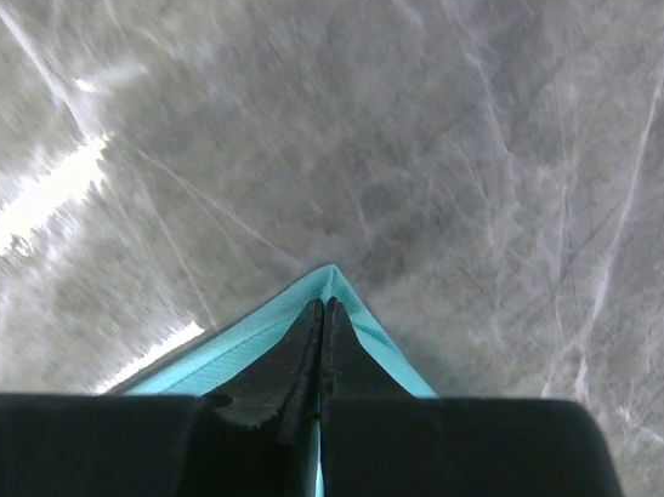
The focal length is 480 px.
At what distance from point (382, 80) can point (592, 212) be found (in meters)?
0.09

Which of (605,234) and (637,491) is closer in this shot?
(605,234)

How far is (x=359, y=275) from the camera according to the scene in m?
0.15

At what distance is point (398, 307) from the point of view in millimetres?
159

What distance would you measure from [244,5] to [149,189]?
0.176ft

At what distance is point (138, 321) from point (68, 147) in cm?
5.3

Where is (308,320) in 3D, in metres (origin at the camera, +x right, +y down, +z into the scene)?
(-0.006, 0.019, 0.124)

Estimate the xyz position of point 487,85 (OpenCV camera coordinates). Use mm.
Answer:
(45, -47, 137)

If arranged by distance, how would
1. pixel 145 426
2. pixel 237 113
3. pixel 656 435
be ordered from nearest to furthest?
pixel 145 426, pixel 237 113, pixel 656 435

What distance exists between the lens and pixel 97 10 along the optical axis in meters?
0.11

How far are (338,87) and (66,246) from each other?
0.09 meters

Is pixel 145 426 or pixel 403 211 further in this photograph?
pixel 403 211

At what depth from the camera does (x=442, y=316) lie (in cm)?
16.3

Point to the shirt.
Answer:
[261,330]

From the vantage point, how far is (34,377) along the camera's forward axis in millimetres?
144

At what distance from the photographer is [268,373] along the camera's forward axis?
0.289ft

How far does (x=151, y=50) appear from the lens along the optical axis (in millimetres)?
118

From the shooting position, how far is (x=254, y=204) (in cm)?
13.7
